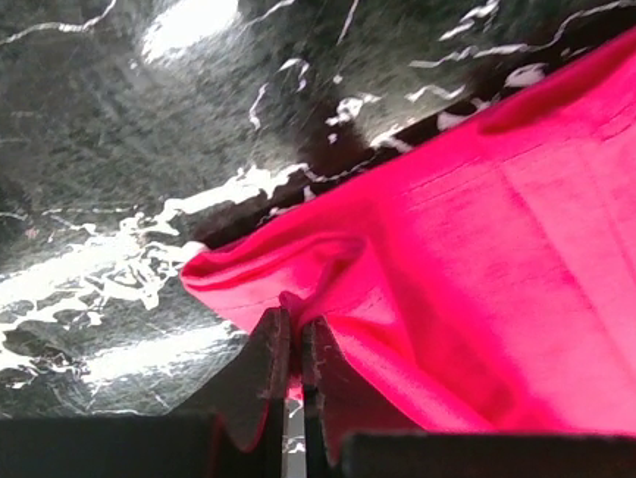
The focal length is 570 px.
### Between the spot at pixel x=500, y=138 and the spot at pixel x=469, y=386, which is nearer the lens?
The spot at pixel x=500, y=138.

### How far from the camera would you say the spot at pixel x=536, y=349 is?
~8.7 in.

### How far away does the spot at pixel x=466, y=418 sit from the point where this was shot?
~9.2 in.

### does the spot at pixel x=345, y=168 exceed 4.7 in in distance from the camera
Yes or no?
Yes.

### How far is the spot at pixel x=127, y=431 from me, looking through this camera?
~1.6 in.

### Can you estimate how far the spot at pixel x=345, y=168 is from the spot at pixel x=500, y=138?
~1.7 in.

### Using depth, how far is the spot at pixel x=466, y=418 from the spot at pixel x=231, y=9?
~7.2 in.

